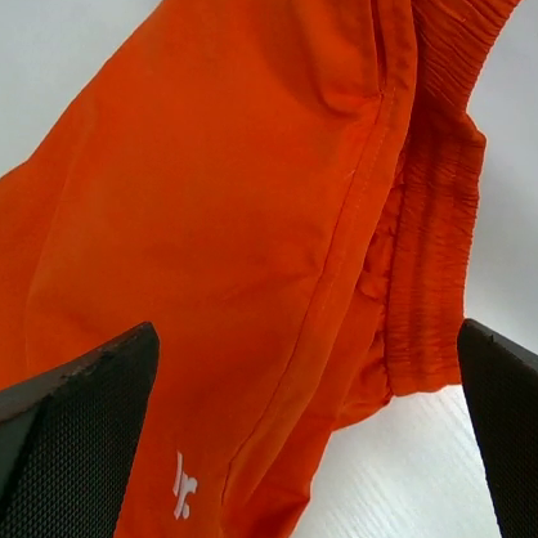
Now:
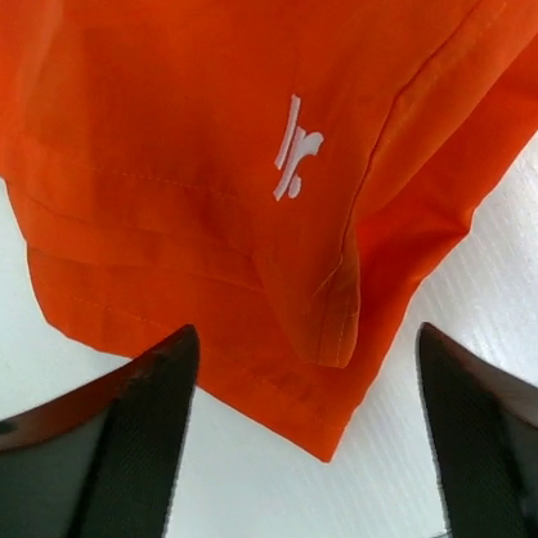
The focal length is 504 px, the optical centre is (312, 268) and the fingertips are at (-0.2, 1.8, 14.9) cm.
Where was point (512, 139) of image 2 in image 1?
[321, 439]
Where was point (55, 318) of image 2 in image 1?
out of view
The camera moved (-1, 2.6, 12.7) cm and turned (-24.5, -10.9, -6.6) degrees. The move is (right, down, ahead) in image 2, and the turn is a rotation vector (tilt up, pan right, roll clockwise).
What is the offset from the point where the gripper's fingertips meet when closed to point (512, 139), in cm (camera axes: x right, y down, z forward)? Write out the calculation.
In image 1: (321, 439)
Lens distortion: small
Corrected for the turn = (321, 439) rotated by (24.5, 10.9, 6.6) degrees = (410, 224)
Parallax in x = 410 - 512 = -102 px
Pixels from centre = 410 - 312 = 98 px
Depth = (focal length · move right - pixels from centre · move ahead) / parallax = (504 · (-1) - 98 · 12.7) / (-102) = (-504 - 1244.6) / (-102) = -1748.6 / (-102) = 17.1 cm
Right of the camera = (x - centre x) · depth / focal length = (512 - 312) · 17.1 / 504 = 6.8 cm
Down from the camera = (y - centre y) · depth / focal length = (139 - 268) · 17.1 / 504 = -4.4 cm
Offset = (right, down, depth) - fingertips = (6.8, -4.4, 17.1) - (-0.2, 1.8, 14.9) = (7.0, -6.2, 2.2) cm
Between the fingers? no
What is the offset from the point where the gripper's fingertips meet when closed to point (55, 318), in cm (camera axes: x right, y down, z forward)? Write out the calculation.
In image 1: out of view, so can't triangulate
Estimated depth ≈ 20.5 cm
Right of the camera = (x - centre x) · depth / focal length = (55 - 312) · 20.5 / 504 = -10.5 cm
Down from the camera = (y - centre y) · depth / focal length = (318 - 268) · 20.5 / 504 = 2.0 cm
Offset = (right, down, depth) - fingertips = (-10.5, 2.0, 20.5) - (-0.2, 1.8, 14.9) = (-10.3, 0.2, 5.6) cm
Between the fingers? no
